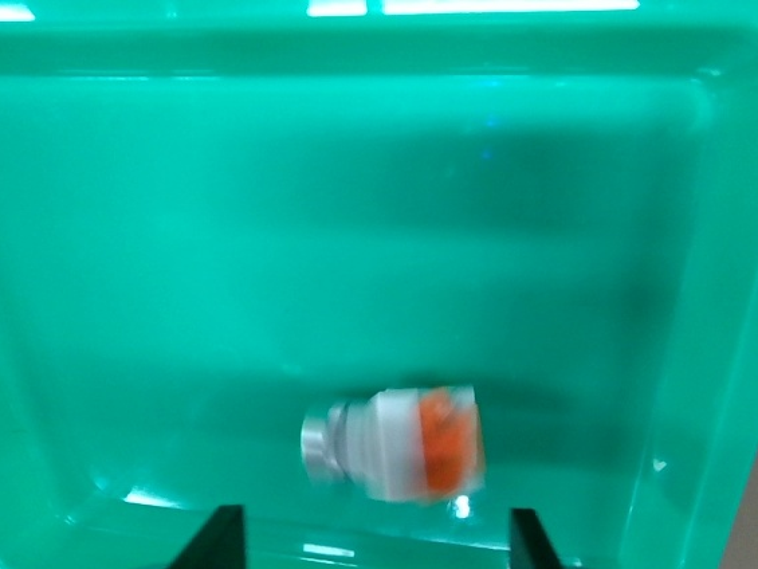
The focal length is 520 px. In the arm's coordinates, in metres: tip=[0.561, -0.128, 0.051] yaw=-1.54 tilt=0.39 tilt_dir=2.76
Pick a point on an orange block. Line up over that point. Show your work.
Orange block: at (407, 442)
Where the gripper would land: (400, 446)
Gap right in the image ≈ 0.002 m
Gap up in the image ≈ 0.001 m
Image right, in the arm's axes = (cos(yaw), sin(yaw)) = (cos(-1.54), sin(-1.54)) = (0.031, -1.000)
Image up, in the arm's axes = (-sin(yaw), cos(yaw)) = (1.000, 0.031)
Move = gap right × image right + gap up × image up = 0.002 × (0.031, -1.000) + 0.001 × (1.000, 0.031) = (0.001, -0.002) m
New position = tip + move = (0.561, -0.128) + (0.001, -0.002) = (0.562, -0.130) m
Distance to move = √(0.001² + (-0.002)²) = 0.002 m
Already lined up (within 0.02 m)? 0.002 < 0.02, so yes
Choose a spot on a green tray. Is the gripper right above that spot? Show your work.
Green tray: at (379, 201)
Where the gripper would land: (400, 446)
Gap right in the image ≈ -0.008 m
Gap up in the image ≈ 0.089 m
Image right, in the arm's axes = (cos(yaw), sin(yaw)) = (cos(-1.54), sin(-1.54)) = (0.031, -1.000)
Image up, in the arm's axes = (-sin(yaw), cos(yaw)) = (1.000, 0.031)
Move = gap right × image right + gap up × image up = -0.008 × (0.031, -1.000) + 0.089 × (1.000, 0.031) = (0.089, 0.011) m
New position = tip + move = (0.561, -0.128) + (0.089, 0.011) = (0.650, -0.117) m
Distance to move = √(0.089² + 0.011²) = 0.090 m
Lined up (within 0.02 m)? 0.090 ≥ 0.02, so no
